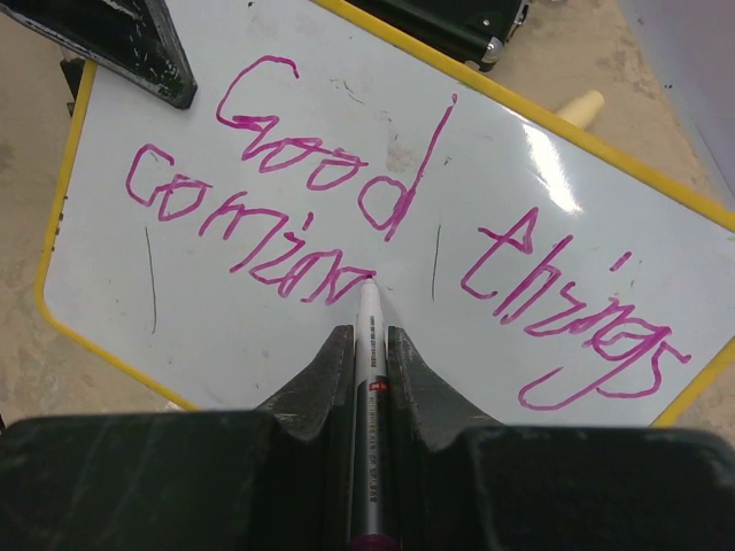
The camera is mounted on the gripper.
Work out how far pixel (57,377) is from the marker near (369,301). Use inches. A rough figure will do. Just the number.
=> 13
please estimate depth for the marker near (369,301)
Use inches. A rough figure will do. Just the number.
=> 6
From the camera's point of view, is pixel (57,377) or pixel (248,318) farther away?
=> pixel (57,377)
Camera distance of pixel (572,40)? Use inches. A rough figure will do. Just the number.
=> 19
